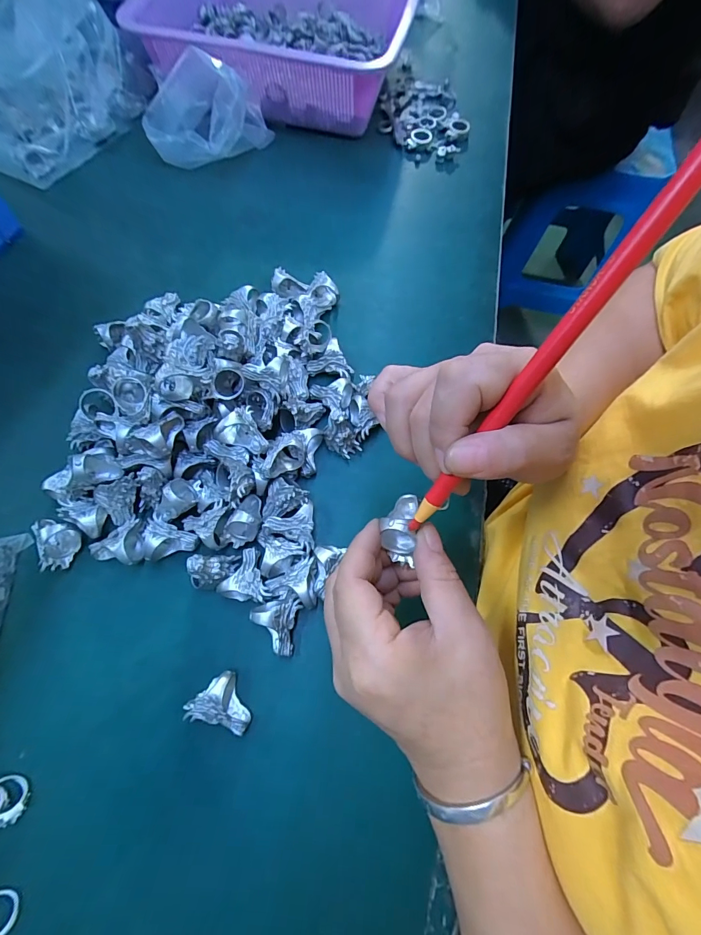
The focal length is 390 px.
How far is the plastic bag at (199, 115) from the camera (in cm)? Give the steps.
Edges: (187, 48), (245, 152)
Physical size ~ 12.7 cm
Apparent size = sqrt((245 - 187)**2 + (152 - 48)**2) = 119 px
Distance from the camera = focal length * physical size / apparent size = 390 * 12.7 / 119 = 41.6 cm
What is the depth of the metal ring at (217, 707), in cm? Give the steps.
Edges: (184, 714), (251, 714)
Physical size ~ 4.2 cm
Apparent size = 251 - 184 = 67 px
Distance from the camera = focal length * physical size / apparent size = 390 * 4.2 / 67 = 24.4 cm
